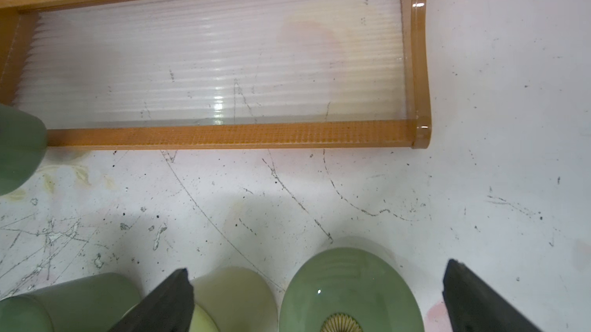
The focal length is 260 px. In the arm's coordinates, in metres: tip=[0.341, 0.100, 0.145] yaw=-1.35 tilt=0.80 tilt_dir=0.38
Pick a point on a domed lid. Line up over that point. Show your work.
Domed lid: at (347, 282)
Where the gripper would land: (335, 261)
Error right in the picture: about 0.006 m
Error up in the picture: about -0.010 m
Picture right, in the arm's axes = (cos(yaw), sin(yaw)) = (cos(-1.35), sin(-1.35)) = (0.219, -0.976)
Picture up, in the arm's axes = (-sin(yaw), cos(yaw)) = (0.976, 0.219)
Move = error right * picture right + error up * picture up = 0.006 * (0.219, -0.976) + (-0.010) * (0.976, 0.219) = (-0.008, -0.008) m
New position = tip + move = (0.341, 0.100) + (-0.008, -0.008) = (0.333, 0.092) m
Distance to move = sqrt((-0.008)^2 + (-0.008)^2) = 0.011 m
Lined up already (within 0.02 m)? 0.011 < 0.02, so yes
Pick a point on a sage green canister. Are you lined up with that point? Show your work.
Sage green canister: at (36, 329)
Where the gripper would land: (335, 261)
Error right in the picture: about -0.190 m
Error up in the picture: about -0.041 m
Picture right, in the arm's axes = (cos(yaw), sin(yaw)) = (cos(-1.35), sin(-1.35)) = (0.219, -0.976)
Picture up, in the arm's axes = (-sin(yaw), cos(yaw)) = (0.976, 0.219)
Move = error right * picture right + error up * picture up = -0.190 * (0.219, -0.976) + (-0.041) * (0.976, 0.219) = (-0.082, 0.176) m
New position = tip + move = (0.341, 0.100) + (-0.082, 0.176) = (0.259, 0.276) m
Distance to move = sqrt((-0.082)^2 + 0.176^2) = 0.194 m
Lined up (within 0.02 m)? 0.194 >= 0.02, so no
